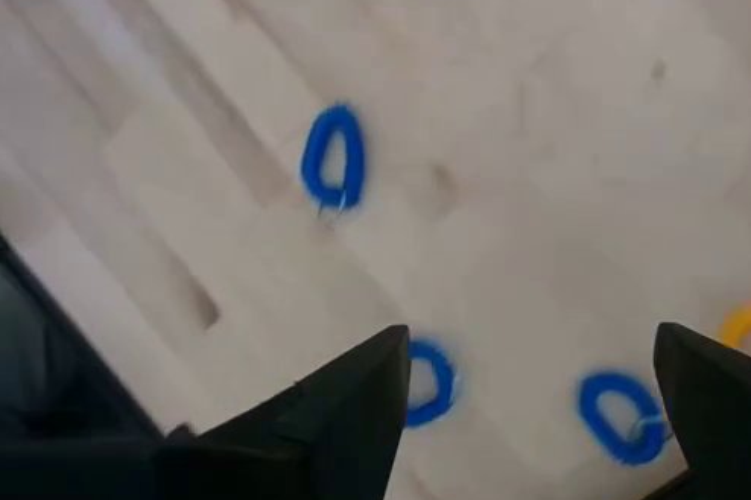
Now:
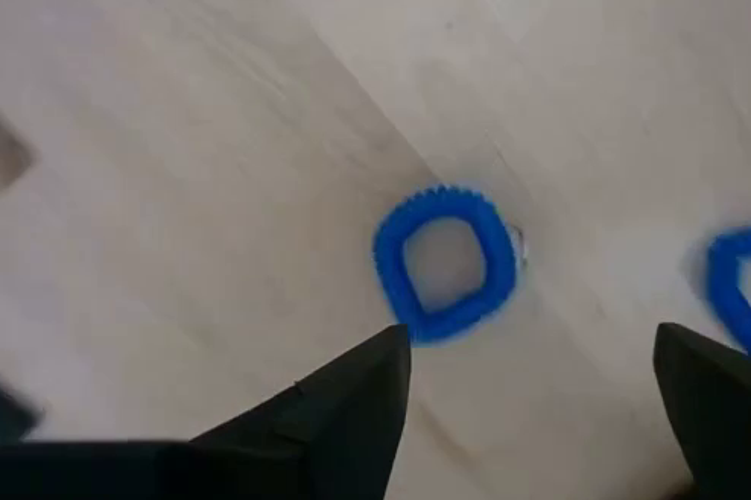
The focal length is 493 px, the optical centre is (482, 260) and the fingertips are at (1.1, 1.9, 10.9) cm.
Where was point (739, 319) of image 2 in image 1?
[599, 432]
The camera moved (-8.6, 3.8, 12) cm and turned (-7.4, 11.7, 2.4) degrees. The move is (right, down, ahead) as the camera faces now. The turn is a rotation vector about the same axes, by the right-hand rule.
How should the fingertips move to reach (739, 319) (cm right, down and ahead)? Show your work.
In image 1: (599, 432)
Lens distortion: small
Without the rotation = (599, 432) rotated by (7.4, -11.7, -2.4) degrees = (499, 357)
Shift in x = 499 - 739 = -240 px
Pixels from centre = 499 - 482 = 17 px
Depth = (focal length × move right - pixels from centre × move ahead) / shift = (493 × (-8.6) - 17 × 12) / (-240) = (-4239.8 - 204) / (-240) = -4443.8 / (-240) = 18.5 cm
Right of the camera = (x - centre x) × depth / focal length = (739 - 482) × 18.5 / 493 = 9.6 cm
Down from the camera = (y - centre y) × depth / focal length = (319 - 260) × 18.5 / 493 = 2.2 cm
Offset = (right, down, depth) - fingertips = (9.6, 2.2, 18.5) - (1.1, 1.9, 10.9) = (8.5, 0.3, 7.6) cm
Would closing now pinch that exact spot? no
